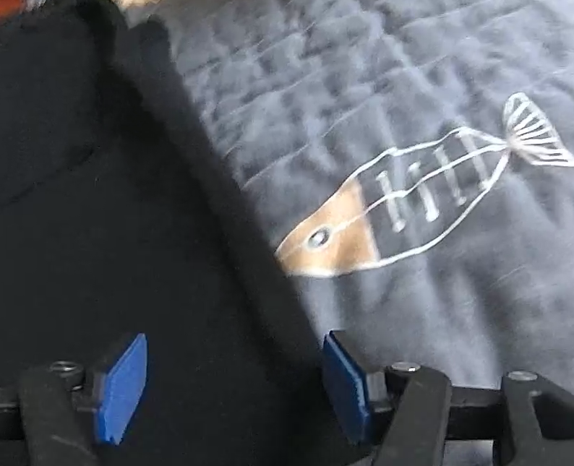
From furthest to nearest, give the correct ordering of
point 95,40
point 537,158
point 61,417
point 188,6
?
point 188,6 → point 95,40 → point 537,158 → point 61,417

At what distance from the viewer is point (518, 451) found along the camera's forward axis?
0.068 metres

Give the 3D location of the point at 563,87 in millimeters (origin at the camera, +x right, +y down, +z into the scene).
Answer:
(130, -65, 220)

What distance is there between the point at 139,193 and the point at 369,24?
0.186 m

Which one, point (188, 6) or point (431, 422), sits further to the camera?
point (188, 6)

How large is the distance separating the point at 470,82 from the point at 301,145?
0.092 m

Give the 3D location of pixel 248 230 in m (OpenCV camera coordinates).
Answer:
(-0.015, -0.001, 0.207)

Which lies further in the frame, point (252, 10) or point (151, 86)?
point (252, 10)

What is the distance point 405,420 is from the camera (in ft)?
0.253

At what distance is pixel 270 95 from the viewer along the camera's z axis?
317mm

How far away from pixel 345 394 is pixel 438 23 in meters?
0.262

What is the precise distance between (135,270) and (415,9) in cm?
23.9

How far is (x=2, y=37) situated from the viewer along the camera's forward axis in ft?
1.319

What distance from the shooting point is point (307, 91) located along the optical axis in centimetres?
30.3

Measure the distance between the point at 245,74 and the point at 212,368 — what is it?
0.234 metres

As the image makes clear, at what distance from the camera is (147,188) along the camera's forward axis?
251mm

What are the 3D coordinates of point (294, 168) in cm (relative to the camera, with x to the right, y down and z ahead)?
(0.4, -3.1, 25.9)

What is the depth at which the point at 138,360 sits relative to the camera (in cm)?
11.6

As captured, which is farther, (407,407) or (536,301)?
(536,301)

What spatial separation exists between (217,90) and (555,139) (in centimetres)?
22.8

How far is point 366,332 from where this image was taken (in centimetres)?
18.4

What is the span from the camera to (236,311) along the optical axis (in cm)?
18.9

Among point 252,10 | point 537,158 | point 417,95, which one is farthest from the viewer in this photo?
point 252,10
